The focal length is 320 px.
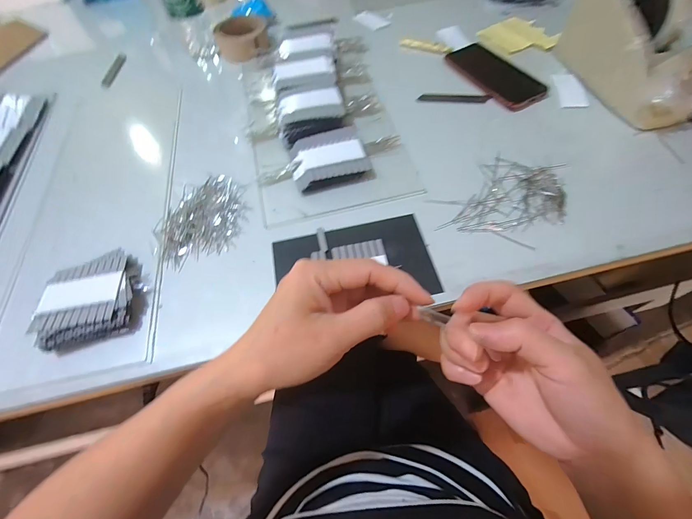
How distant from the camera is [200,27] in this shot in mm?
548

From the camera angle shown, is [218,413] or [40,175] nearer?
[218,413]

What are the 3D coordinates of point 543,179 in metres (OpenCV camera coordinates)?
(0.241, -0.098, 0.397)

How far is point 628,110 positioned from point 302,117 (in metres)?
0.433

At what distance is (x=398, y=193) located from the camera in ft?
1.333

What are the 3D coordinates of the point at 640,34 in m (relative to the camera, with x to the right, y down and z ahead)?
(0.372, -0.284, 0.410)

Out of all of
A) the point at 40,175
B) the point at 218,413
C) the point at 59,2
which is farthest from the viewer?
the point at 59,2

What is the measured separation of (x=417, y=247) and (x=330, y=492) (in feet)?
0.900

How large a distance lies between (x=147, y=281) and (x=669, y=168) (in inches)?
24.59

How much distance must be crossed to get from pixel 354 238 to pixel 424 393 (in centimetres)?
26.3

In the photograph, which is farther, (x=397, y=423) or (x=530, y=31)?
(x=530, y=31)

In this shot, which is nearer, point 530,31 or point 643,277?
point 530,31

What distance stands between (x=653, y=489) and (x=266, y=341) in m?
0.242

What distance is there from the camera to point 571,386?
181mm

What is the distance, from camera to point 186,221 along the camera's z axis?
0.396 metres

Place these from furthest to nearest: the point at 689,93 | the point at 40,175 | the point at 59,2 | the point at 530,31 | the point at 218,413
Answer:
the point at 59,2
the point at 530,31
the point at 40,175
the point at 689,93
the point at 218,413

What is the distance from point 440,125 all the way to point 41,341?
0.526m

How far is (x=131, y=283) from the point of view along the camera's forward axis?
344mm

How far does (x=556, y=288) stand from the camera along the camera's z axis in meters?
0.937

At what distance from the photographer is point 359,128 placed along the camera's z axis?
448mm

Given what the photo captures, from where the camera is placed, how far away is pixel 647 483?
0.619 ft

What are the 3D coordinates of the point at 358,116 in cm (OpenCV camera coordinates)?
(1.8, -20.5, 46.6)

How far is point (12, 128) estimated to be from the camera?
492 mm
